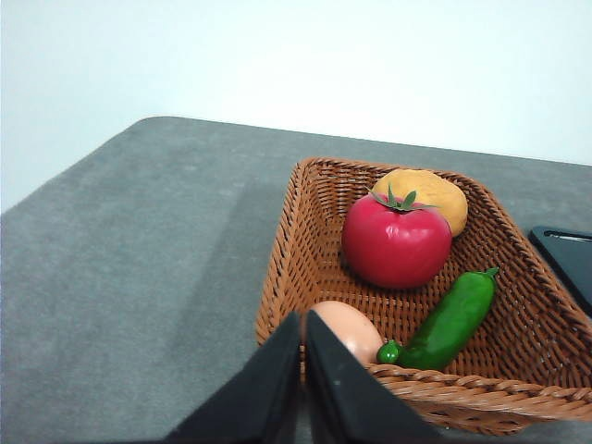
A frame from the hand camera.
Q: To approach the tomato near [397, 240] from its side facing toward the gripper, should you come in from the left or right, in the camera's view?
A: left
Q: After mirroring the image top-to-bottom, on which side of the gripper, right or left, would the green pepper near [449, 319] sit?
A: right
Q: Seen from the camera, would moving rightward make the gripper's sideways miss of the orange-yellow fruit near [425, 196] worse?
A: no
